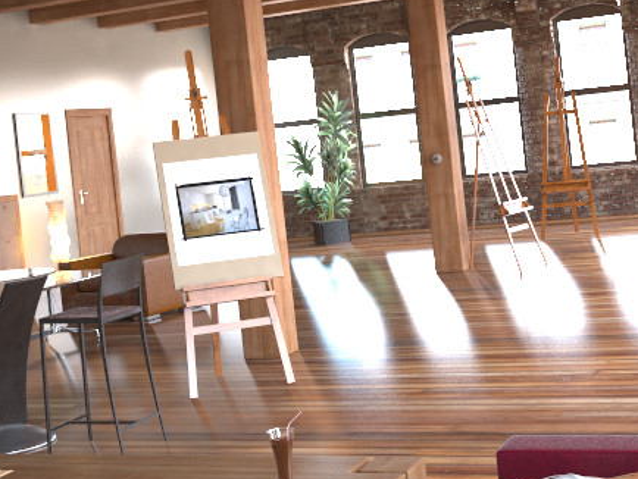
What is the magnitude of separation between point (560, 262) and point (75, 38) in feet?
21.3

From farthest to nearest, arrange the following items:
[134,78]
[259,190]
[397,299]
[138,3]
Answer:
[134,78]
[138,3]
[397,299]
[259,190]

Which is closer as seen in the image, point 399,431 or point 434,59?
point 399,431

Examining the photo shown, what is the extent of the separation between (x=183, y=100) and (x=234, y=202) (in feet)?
32.8

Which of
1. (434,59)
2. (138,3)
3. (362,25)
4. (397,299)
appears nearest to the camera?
(397,299)

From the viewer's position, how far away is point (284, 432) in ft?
11.6

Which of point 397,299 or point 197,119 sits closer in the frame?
point 197,119

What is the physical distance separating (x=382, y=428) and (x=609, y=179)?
1126cm

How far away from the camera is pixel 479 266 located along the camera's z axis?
13.4 metres

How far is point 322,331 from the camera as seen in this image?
10.1 m

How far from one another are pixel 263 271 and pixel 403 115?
1049cm

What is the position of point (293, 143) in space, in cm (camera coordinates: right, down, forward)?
(-36, -133, 1790)

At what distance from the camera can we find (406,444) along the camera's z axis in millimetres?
6280

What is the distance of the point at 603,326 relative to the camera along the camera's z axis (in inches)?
355

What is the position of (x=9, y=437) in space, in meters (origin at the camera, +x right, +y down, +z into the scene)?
(-1.65, 1.05, 6.97)

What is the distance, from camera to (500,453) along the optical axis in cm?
361

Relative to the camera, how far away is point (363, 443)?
252 inches

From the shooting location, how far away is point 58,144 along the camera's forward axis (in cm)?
1512

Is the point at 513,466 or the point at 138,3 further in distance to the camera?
the point at 138,3

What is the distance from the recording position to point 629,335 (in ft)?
28.1

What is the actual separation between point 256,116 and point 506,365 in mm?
2403

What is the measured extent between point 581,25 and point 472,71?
1593 mm

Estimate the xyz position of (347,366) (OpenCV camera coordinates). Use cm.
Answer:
(18, 81, 848)
